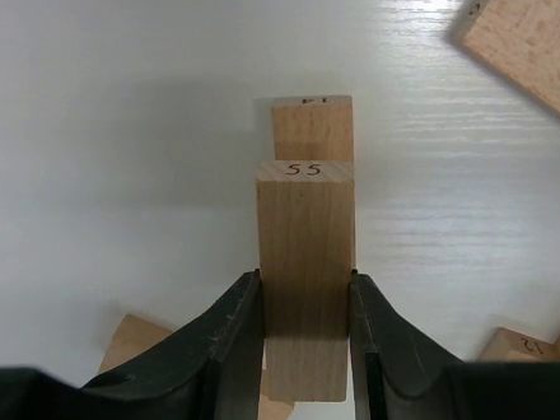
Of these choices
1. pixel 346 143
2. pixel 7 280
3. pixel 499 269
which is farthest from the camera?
pixel 7 280

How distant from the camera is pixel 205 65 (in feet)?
0.523

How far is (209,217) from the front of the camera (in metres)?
0.180

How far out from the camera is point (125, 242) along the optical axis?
0.614ft

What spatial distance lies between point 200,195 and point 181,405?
0.393ft

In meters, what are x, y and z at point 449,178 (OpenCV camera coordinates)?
(0.058, -0.011, 0.166)

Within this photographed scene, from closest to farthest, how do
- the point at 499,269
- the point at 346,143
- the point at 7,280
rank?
the point at 346,143, the point at 499,269, the point at 7,280

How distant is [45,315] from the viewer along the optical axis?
20.4 centimetres

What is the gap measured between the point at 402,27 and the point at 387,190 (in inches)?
2.07

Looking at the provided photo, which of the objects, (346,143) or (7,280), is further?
(7,280)

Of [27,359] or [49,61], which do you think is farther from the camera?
[27,359]

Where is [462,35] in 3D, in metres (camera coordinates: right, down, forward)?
(0.052, -0.049, 0.137)

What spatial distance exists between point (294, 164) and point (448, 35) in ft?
0.212

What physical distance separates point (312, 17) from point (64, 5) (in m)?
0.074

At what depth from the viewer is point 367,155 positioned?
166 millimetres

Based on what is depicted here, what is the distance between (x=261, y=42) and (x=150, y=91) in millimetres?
39

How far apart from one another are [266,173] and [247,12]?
0.055 meters

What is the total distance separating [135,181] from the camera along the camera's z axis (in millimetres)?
177

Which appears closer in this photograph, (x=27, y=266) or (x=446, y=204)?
(x=446, y=204)

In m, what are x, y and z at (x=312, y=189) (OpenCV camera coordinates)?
(0.008, -0.005, 0.123)

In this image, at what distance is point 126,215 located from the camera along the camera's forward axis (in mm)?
183

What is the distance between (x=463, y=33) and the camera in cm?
13.7

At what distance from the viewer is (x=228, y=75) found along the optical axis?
0.524 feet
